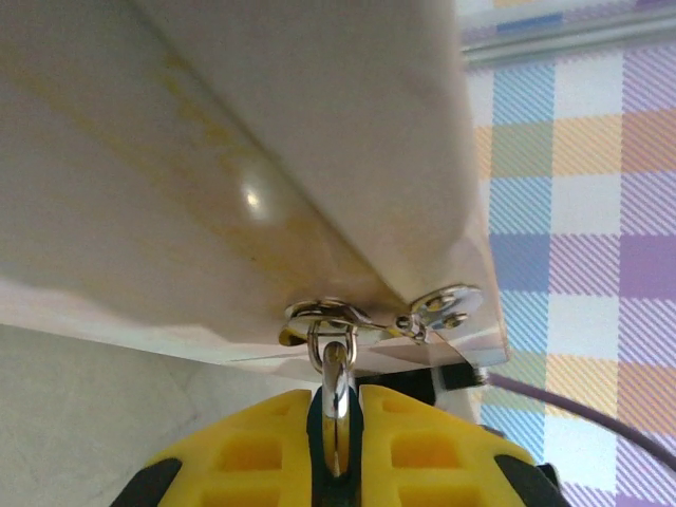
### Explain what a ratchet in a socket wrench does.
It lets the handle swing back without turning the fastener, so the socket needn't be lifted off between strokes.

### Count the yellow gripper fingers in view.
Two yellow fingers

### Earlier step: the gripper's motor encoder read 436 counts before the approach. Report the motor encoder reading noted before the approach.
436 counts

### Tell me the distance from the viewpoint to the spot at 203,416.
0.191 m.

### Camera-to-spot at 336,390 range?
0.072 m.

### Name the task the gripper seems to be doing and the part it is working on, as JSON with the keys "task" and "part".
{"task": "working a latch", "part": "metal hasp"}

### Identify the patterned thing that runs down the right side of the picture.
It is a checked cloth or covering in several pastel colours.

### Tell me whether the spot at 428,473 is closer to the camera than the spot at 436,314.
Yes.

